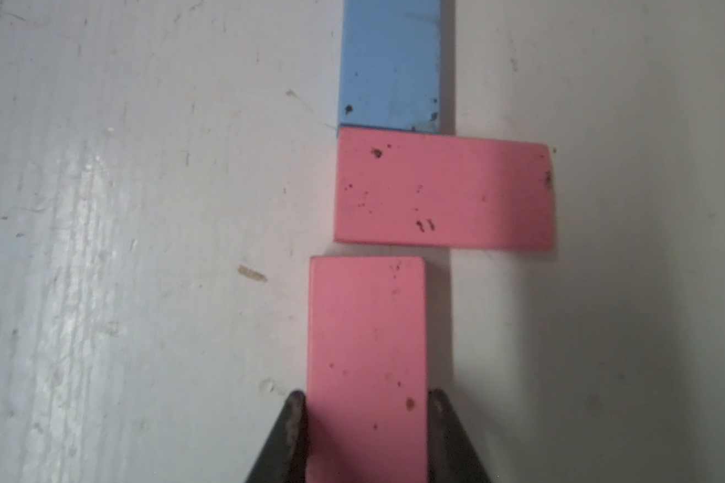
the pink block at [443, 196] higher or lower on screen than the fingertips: Higher.
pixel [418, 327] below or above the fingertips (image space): Above.
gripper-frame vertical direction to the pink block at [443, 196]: Up.
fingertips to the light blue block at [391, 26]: 9.7 centimeters.
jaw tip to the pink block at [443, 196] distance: 5.5 centimeters.
